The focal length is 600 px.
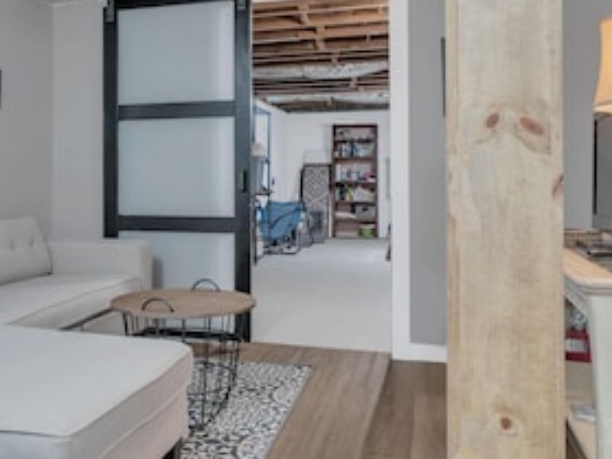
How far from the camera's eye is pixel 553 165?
1.14 m

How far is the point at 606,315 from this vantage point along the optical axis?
1.84 m

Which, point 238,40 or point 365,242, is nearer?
point 238,40

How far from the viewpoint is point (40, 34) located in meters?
3.93

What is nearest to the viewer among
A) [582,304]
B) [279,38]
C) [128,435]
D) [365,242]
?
[128,435]

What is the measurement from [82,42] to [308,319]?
2.62m

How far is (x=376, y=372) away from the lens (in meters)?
3.48

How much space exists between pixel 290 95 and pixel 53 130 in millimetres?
5690

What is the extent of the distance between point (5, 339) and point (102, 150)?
2.28 metres

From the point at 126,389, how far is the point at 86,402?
15cm

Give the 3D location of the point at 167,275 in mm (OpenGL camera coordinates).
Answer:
(-966, -306, -4096)

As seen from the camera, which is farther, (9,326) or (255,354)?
(255,354)

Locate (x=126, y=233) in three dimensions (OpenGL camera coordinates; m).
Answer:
(-1.27, -0.02, -4.12)

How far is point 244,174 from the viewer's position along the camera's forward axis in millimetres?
3888

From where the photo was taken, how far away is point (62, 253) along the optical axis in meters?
3.63

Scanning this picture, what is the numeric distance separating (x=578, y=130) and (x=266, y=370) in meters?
2.17

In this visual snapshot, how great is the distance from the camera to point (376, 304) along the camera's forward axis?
5.28 meters

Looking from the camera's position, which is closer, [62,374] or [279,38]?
[62,374]

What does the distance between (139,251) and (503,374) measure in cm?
281

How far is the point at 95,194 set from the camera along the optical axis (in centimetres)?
411

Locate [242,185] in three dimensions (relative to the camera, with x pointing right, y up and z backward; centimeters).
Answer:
(-43, 29, -390)

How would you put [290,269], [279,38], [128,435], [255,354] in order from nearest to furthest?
1. [128,435]
2. [255,354]
3. [279,38]
4. [290,269]

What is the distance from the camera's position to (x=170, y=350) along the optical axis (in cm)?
205
